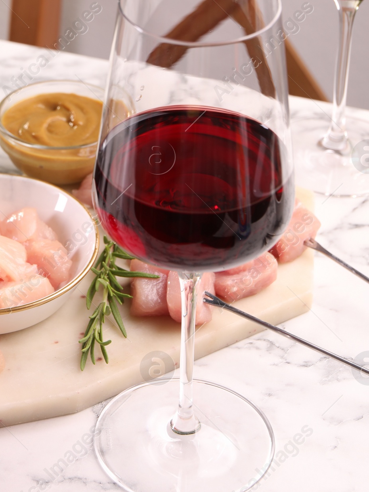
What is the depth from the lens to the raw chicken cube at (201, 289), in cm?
111.7
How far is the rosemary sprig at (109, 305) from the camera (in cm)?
113.2
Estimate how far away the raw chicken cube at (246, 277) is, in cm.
114.1
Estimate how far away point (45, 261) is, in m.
1.127
